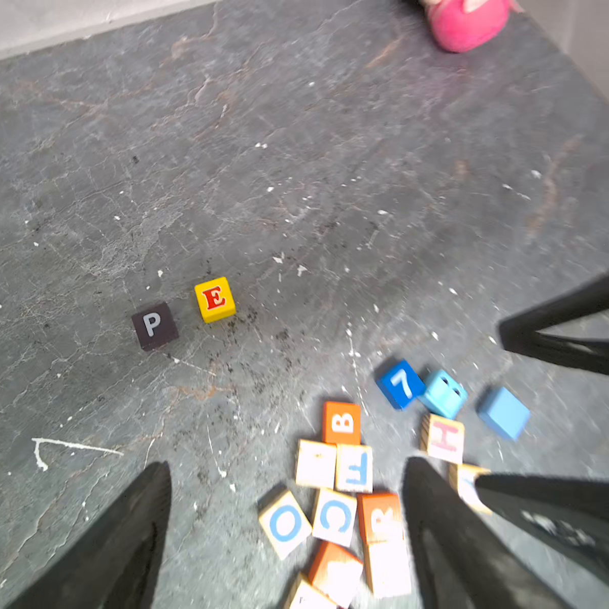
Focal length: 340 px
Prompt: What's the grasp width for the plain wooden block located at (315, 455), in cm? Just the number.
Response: 3.0

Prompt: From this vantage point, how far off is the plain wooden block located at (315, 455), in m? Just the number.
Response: 0.270

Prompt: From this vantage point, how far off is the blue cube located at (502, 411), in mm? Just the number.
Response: 298

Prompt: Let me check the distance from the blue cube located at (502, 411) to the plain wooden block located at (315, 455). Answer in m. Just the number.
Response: 0.170

